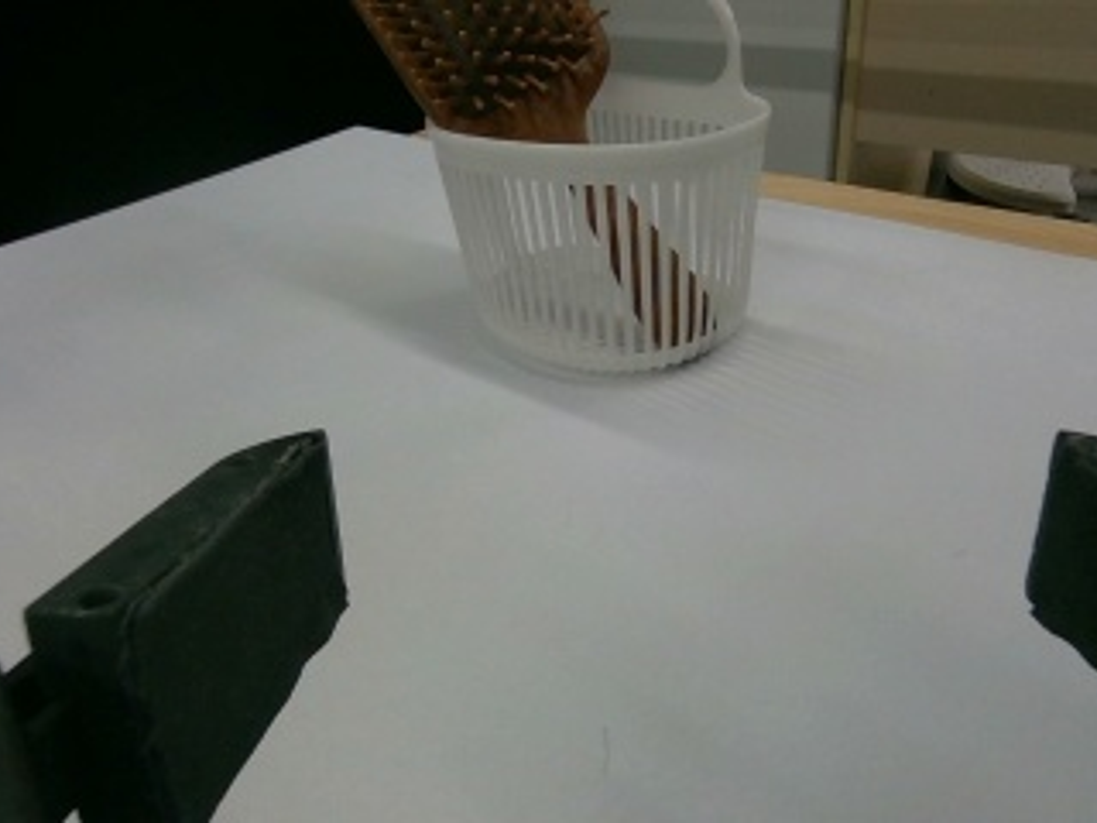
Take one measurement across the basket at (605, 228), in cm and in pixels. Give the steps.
Physical size ≈ 12.5 cm
Edges: (471, 274), (763, 155)
Size in the image = √((763 − 471)² + (274 − 155)²) = 315 px
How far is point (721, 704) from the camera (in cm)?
18.5
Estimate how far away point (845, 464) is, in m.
0.254
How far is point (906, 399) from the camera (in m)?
0.281
